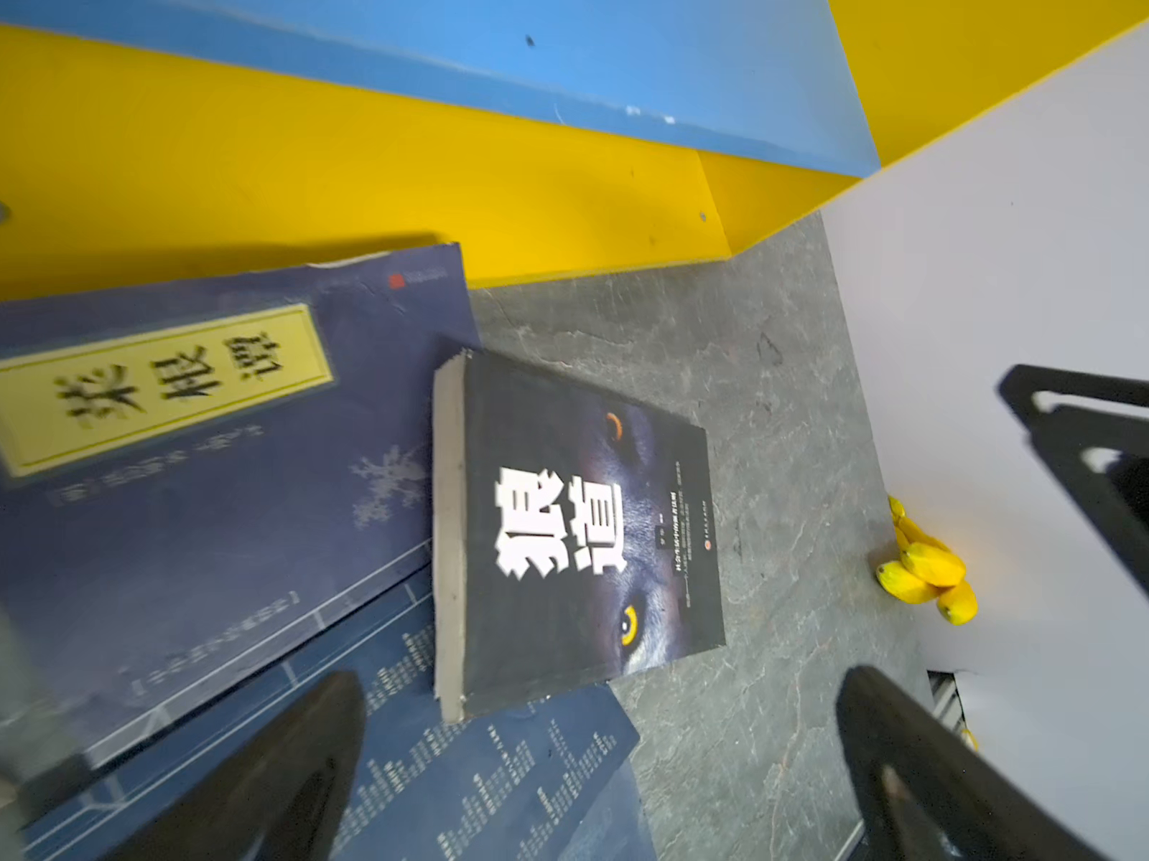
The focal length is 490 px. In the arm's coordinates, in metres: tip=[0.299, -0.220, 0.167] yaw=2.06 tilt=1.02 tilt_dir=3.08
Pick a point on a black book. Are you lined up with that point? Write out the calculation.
Black book: pixel (564, 521)
Going straight down, the gripper lands at: (355, 657)
Offset right in the picture ≈ 0.086 m
Offset up in the picture ≈ 0.056 m
Picture right, in the arm's axes = (cos(yaw), sin(yaw)) = (cos(2.06), sin(2.06)) = (-0.470, 0.883)
Picture up, in the arm's axes = (-sin(yaw), cos(yaw)) = (-0.883, -0.470)
Move = offset right * picture right + offset up * picture up = 0.086 * (-0.470, 0.883) + 0.056 * (-0.883, -0.470) = (-0.090, 0.050) m
Goal = tip + move = (0.299, -0.220) + (-0.090, 0.050) = (0.209, -0.170) m
Distance to move = sqrt((-0.090)^2 + 0.050^2) = 0.103 m
Lined up (within 0.02 m)? 0.103 >= 0.02, so no
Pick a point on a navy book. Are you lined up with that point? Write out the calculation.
Navy book: pixel (146, 387)
Going straight down, the gripper lands at: (355, 657)
Offset right in the picture ≈ -0.083 m
Offset up in the picture ≈ 0.079 m
Picture right, in the arm's axes = (cos(yaw), sin(yaw)) = (cos(2.06), sin(2.06)) = (-0.470, 0.883)
Picture up, in the arm's axes = (-sin(yaw), cos(yaw)) = (-0.883, -0.470)
Move = offset right * picture right + offset up * picture up = -0.083 * (-0.470, 0.883) + 0.079 * (-0.883, -0.470) = (-0.031, -0.110) m
Goal = tip + move = (0.299, -0.220) + (-0.031, -0.110) = (0.268, -0.330) m
Distance to move = sqrt((-0.031)^2 + (-0.110)^2) = 0.114 m
Lined up (within 0.02 m)? 0.114 >= 0.02, so no
